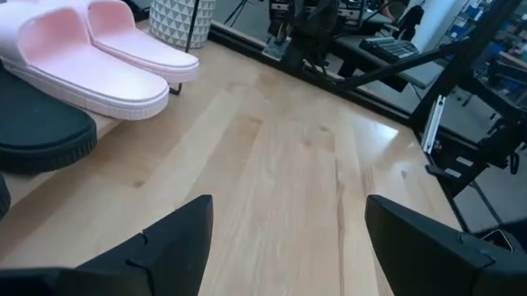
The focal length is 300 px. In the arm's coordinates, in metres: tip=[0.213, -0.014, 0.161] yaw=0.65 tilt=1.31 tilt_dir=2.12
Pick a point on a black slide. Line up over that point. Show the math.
Black slide: at (35, 134)
Spot straight below the gripper: below the picture
Error right in the picture: about -0.163 m
Error up in the picture: about 0.114 m
Picture right, in the arm's axes = (cos(yaw), sin(yaw)) = (cos(0.65), sin(0.65)) = (0.796, 0.605)
Picture up, in the arm's axes = (-sin(yaw), cos(yaw)) = (-0.605, 0.796)
Move = error right * picture right + error up * picture up = -0.163 * (0.796, 0.605) + 0.114 * (-0.605, 0.796) = (-0.199, -0.008) m
Target = tip + move = (0.213, -0.014) + (-0.199, -0.008) = (0.014, -0.022) m
Distance to move = sqrt((-0.199)^2 + (-0.008)^2) = 0.199 m
Lined up before moving (within 0.02 m)? 0.199 >= 0.02, so no
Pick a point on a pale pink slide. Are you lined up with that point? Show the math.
Pale pink slide: at (117, 38)
Spot straight below the gripper: below the picture
Error right in the picture: about -0.192 m
Error up in the picture: about 0.334 m
Picture right, in the arm's axes = (cos(yaw), sin(yaw)) = (cos(0.65), sin(0.65)) = (0.796, 0.605)
Picture up, in the arm's axes = (-sin(yaw), cos(yaw)) = (-0.605, 0.796)
Move = error right * picture right + error up * picture up = -0.192 * (0.796, 0.605) + 0.334 * (-0.605, 0.796) = (-0.355, 0.150) m
Target = tip + move = (0.213, -0.014) + (-0.355, 0.150) = (-0.142, 0.136) m
Distance to move = sqrt((-0.355)^2 + 0.150^2) = 0.385 m
Lined up (within 0.02 m)? 0.385 >= 0.02, so no
